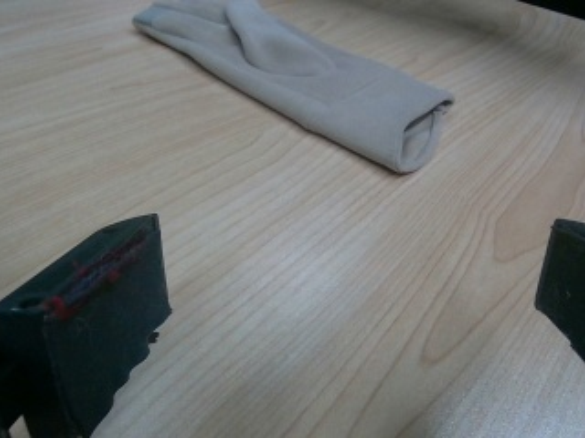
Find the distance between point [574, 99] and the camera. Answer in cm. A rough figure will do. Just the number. 26
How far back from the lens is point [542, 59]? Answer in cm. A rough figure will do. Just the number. 31
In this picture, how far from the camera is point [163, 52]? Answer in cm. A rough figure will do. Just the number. 28
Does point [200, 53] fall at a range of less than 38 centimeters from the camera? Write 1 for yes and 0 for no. 1
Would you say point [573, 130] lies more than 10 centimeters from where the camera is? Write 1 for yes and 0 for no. 1
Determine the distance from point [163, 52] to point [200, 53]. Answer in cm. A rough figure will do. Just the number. 3
